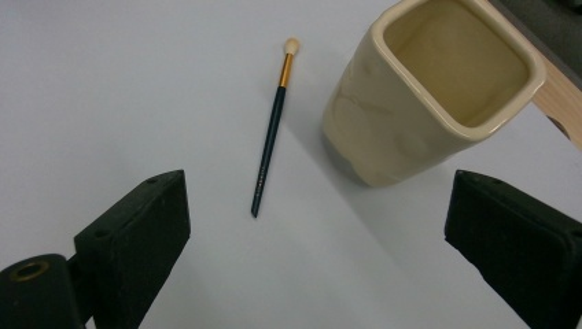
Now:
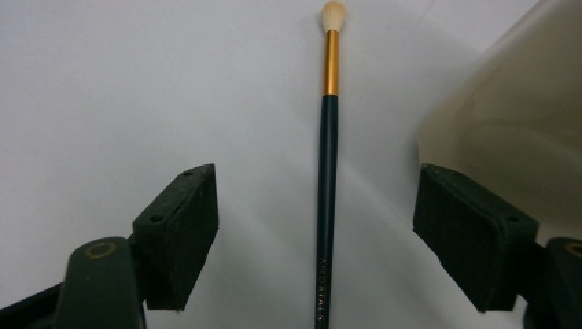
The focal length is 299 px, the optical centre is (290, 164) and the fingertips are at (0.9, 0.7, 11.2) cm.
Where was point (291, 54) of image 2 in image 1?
[264, 63]
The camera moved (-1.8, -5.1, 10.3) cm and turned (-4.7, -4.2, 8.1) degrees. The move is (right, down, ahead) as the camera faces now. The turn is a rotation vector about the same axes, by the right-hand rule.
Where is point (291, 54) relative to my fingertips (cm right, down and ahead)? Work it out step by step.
Match in image 1: (264, 63)
Lens distortion: small
Corrected for the turn = (264, 63) rotated by (4.7, 4.2, -8.1) degrees = (269, 39)
Shift in x = 269 − 291 = -22 px
Pixels from centre = 269 − 290 = -21 px
Depth = (focal length × move right − pixels from centre × move ahead) ÷ shift = (299 × (-1.8) − (-21) × 10.3) ÷ (-22) = (-538.2 − (-216.3)) ÷ (-22) = -321.9 ÷ (-22) = 14.6 cm
Right of the camera = (x − centre x) × depth ÷ focal length = (291 − 290) × 14.6 ÷ 299 = 0.0 cm
Down from the camera = (y − centre y) × depth ÷ focal length = (54 − 164) × 14.6 ÷ 299 = -5.4 cm
From the fingertips = (right, down, depth) − fingertips = (0.0, -5.4, 14.6) − (0.9, 0.7, 11.2) = (-0.9, -6.1, 3.4) cm
Between the fingers? no
